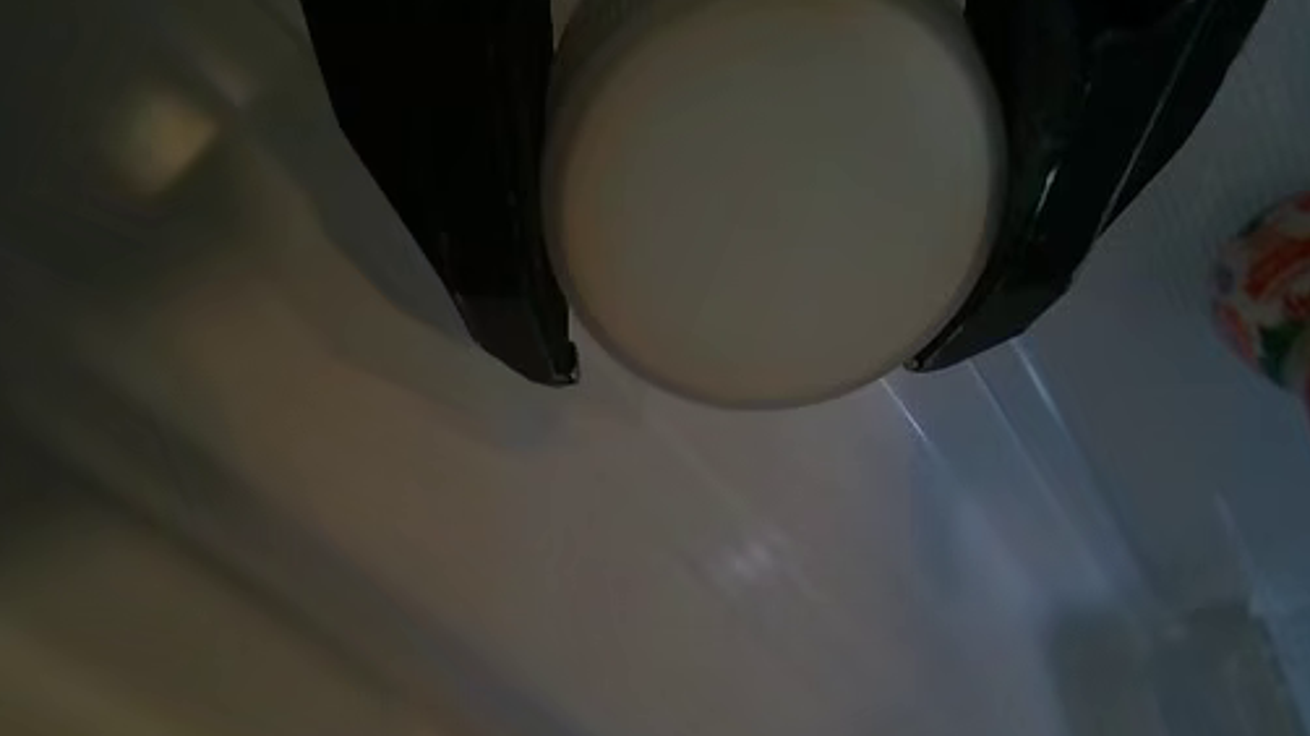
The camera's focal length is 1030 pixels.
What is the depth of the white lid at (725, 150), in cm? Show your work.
Real size ~ 3.4 cm
Endpoints: (543, 191), (992, 92)
Apparent size = sqrt((992 - 543)**2 + (191 - 92)**2) = 460 px
Depth = focal length * real size / apparent size = 1030 * 3.4 / 460 = 7.6 cm
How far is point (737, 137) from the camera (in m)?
0.074
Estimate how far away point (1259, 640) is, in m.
0.313
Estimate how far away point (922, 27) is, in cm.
7.1
